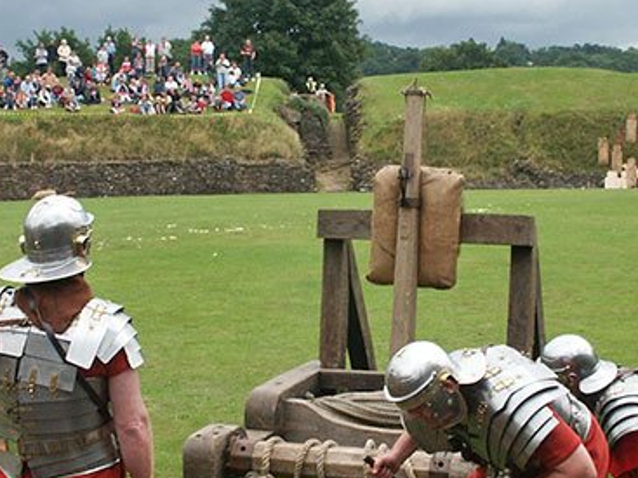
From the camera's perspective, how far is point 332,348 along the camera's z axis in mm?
7422

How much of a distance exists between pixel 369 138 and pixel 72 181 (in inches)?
576

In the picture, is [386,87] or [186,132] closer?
[186,132]

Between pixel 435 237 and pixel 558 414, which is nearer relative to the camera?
pixel 558 414

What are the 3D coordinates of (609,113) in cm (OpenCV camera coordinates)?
(1468, -633, 4901)

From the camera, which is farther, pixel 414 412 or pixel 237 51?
pixel 237 51

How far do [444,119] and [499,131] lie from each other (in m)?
2.86

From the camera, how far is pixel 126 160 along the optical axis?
4168 cm

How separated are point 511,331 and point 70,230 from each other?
4049 mm

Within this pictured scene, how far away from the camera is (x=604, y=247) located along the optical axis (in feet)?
61.3

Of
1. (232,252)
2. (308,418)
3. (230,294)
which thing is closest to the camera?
(308,418)

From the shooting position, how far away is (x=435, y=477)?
576cm

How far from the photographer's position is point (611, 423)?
473 cm

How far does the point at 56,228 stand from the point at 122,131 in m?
40.1

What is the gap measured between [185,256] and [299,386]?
1154 centimetres

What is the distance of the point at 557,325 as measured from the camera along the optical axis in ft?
37.7

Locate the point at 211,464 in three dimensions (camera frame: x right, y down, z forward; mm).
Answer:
(-670, 1405, 6080)

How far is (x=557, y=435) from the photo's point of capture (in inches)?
155

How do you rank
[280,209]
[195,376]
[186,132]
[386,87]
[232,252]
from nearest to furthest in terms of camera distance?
1. [195,376]
2. [232,252]
3. [280,209]
4. [186,132]
5. [386,87]

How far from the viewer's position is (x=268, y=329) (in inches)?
460

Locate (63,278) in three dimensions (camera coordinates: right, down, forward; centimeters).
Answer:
(-97, 15, 372)

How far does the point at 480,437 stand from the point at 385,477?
892 mm

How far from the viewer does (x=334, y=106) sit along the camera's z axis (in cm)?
6266
